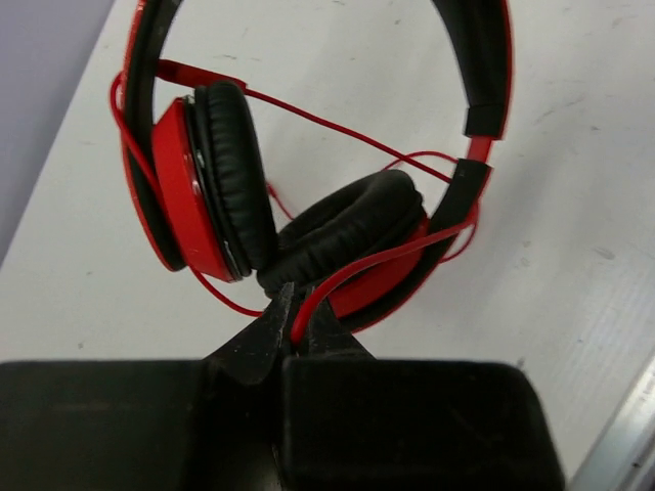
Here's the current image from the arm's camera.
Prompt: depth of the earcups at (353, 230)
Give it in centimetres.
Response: 17.6 centimetres

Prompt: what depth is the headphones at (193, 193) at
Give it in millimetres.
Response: 159 millimetres

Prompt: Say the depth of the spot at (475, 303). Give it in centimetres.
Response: 32.9 centimetres

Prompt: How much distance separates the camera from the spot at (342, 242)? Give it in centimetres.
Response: 17.5 centimetres

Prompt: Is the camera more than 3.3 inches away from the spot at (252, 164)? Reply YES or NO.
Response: YES

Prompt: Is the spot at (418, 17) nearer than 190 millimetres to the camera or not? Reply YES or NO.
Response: NO

